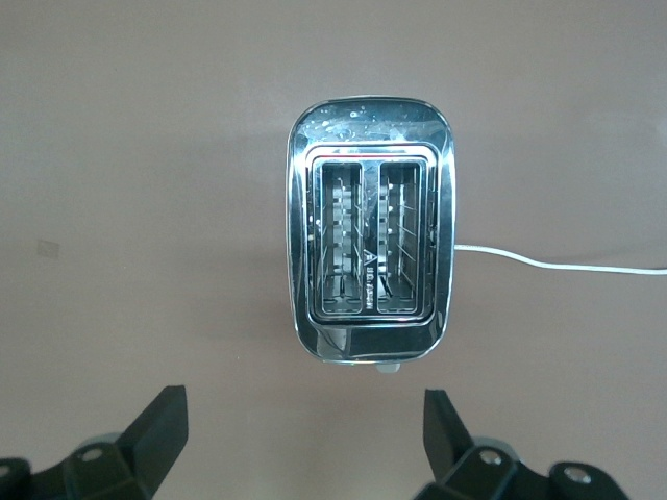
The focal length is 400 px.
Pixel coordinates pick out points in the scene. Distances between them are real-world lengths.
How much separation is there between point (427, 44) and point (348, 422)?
53.8cm

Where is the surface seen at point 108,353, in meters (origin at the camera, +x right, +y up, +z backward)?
(-0.330, -0.148, -0.581)

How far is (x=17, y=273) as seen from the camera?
56.1cm

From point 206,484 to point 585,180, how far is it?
70.8 centimetres

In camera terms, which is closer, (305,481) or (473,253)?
(473,253)

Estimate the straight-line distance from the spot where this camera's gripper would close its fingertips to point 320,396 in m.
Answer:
0.456

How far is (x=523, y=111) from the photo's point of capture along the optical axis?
0.528 m

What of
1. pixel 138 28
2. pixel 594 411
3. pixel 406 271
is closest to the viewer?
pixel 406 271

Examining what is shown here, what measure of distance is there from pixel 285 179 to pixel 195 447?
0.424 meters

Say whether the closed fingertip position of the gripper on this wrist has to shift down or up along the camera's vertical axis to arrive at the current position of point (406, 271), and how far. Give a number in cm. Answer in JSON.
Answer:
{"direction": "up", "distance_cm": 4.0}

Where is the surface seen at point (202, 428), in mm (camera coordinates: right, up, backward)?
(-200, -265, -601)

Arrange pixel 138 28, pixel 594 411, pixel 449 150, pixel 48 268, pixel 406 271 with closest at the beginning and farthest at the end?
1. pixel 449 150
2. pixel 406 271
3. pixel 138 28
4. pixel 48 268
5. pixel 594 411

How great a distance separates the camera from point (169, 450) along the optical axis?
138 millimetres

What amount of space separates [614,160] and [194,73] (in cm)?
57.0

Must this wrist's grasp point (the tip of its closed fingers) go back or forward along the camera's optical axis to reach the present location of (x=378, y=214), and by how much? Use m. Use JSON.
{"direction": "forward", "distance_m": 0.208}

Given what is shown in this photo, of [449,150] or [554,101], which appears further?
[554,101]

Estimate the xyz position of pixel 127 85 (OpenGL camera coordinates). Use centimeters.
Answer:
(-27.2, 21.6, -52.2)

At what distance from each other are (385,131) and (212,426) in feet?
1.632

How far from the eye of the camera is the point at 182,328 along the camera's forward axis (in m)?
0.575

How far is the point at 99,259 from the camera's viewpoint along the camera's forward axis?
21.99 inches

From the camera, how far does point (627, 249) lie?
1.831ft

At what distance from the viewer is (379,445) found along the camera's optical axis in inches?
23.86

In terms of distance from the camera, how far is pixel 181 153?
536mm

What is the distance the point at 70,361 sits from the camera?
583 mm

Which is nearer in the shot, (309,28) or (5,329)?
(309,28)

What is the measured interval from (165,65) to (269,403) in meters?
0.488

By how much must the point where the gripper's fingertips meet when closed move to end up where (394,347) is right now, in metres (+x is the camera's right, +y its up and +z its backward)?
(0.067, -0.033, -0.226)
